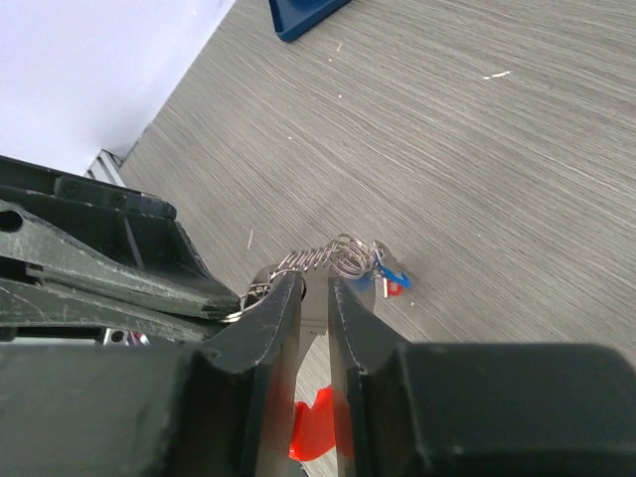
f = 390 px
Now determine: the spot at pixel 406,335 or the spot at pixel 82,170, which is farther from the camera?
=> the spot at pixel 82,170
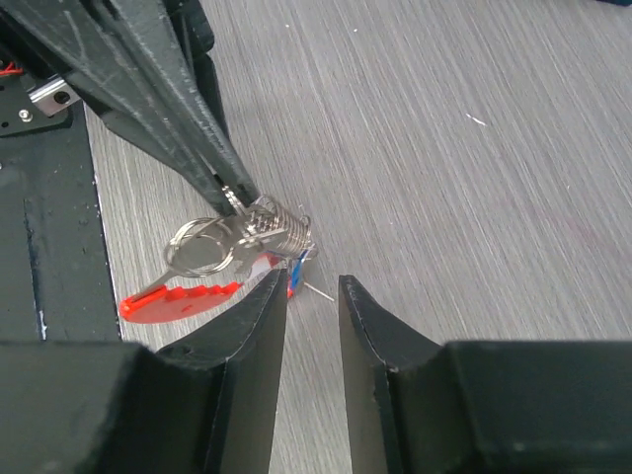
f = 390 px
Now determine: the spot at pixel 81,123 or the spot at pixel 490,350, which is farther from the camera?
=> the spot at pixel 81,123
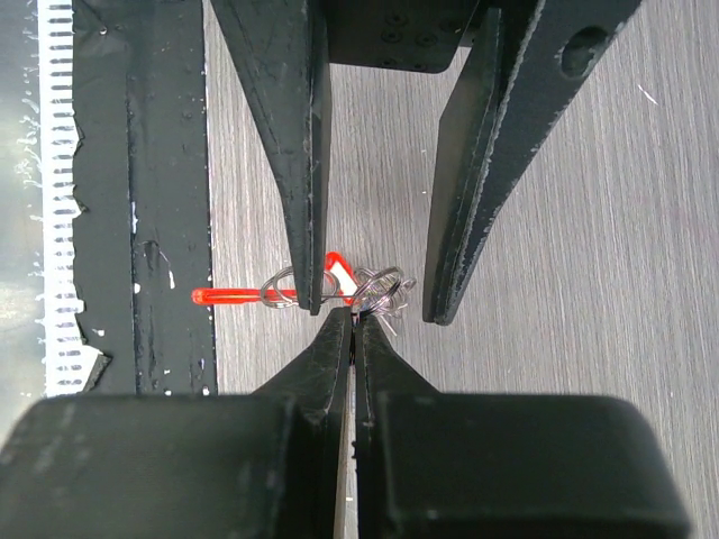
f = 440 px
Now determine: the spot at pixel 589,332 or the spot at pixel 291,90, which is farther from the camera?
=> the spot at pixel 589,332
